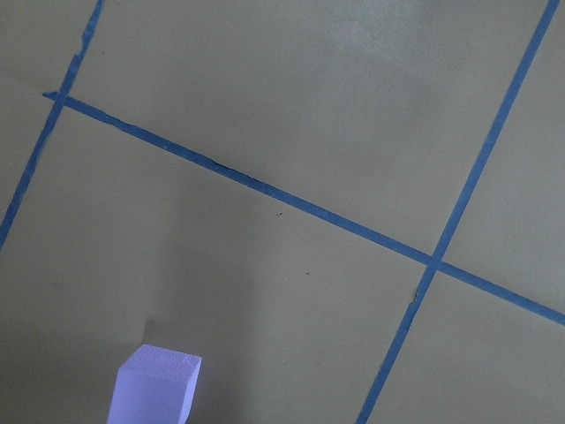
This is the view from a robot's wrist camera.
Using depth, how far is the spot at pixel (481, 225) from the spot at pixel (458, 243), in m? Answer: 0.028 m
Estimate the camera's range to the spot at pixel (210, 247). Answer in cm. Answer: 40.1 cm
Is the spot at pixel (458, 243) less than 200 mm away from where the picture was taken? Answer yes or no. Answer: No
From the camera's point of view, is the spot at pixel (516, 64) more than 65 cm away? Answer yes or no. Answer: No
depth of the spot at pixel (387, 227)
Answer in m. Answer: 0.401 m
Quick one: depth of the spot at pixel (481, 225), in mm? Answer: 401 mm
